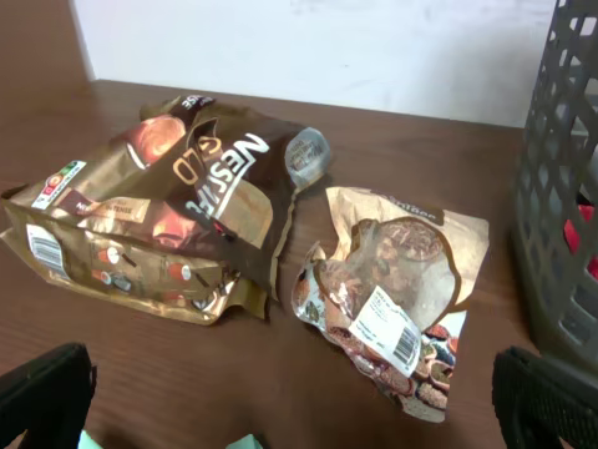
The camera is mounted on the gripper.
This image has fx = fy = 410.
Measured point to point, the spot at <363, 59> and the brown bag located at <161, 213> are 40 cm apart.
From where the picture was taken, the brown bag located at <161, 213> is about 27 cm away.
Judging by eye, the spot at <363, 59> is 56 cm from the camera.
The spot at <593, 237> is at a depth of 21 cm.
Straight-line distance, the spot at <461, 19> to the spot at <593, 237>: 40 cm.
The estimated distance from the spot at <573, 356> to the spot at <555, 212> is 9 cm.
The distance between the camera and the spot at <175, 146> comes out to 32 cm.
From the lens, the spot at <573, 356> is about 24 cm away.
